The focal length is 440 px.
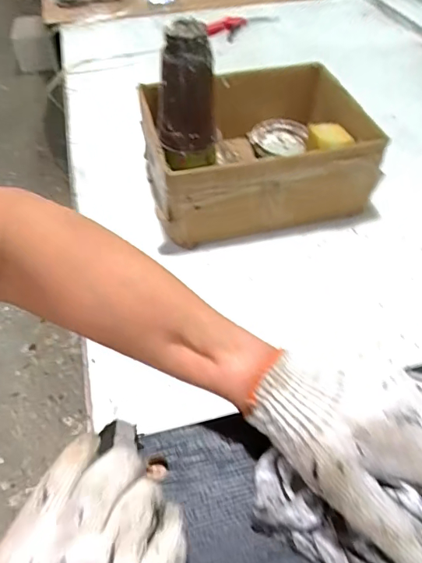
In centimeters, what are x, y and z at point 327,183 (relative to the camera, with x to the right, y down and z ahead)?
(15.9, -13.3, 60.5)

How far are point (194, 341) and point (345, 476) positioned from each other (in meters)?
0.115

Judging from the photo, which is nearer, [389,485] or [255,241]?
[389,485]

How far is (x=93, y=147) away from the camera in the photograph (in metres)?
1.170

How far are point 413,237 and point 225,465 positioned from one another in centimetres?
51.2

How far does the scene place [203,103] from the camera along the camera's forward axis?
577mm

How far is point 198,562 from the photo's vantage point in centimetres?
24.6

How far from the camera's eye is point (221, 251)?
0.644m

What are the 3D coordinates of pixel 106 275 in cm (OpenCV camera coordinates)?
(-6.5, -0.4, 27.3)

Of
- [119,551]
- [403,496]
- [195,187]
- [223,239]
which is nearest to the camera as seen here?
[119,551]

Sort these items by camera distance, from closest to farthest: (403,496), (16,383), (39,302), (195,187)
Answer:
1. (403,496)
2. (39,302)
3. (195,187)
4. (16,383)

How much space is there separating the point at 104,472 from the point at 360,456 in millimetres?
133

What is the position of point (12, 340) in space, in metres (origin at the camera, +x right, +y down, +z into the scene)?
(-0.679, 0.201, 1.517)

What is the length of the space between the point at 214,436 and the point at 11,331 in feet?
4.690

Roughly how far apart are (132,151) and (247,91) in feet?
1.875

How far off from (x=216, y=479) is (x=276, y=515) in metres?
0.043

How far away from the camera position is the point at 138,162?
4.114 ft

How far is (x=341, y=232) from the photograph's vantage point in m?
0.666

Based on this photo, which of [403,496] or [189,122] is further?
[189,122]

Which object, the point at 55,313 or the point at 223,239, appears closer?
the point at 55,313

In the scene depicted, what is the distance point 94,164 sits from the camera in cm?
120.5

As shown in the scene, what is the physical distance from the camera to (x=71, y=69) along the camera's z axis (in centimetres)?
101.4

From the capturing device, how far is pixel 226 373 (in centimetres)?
27.3
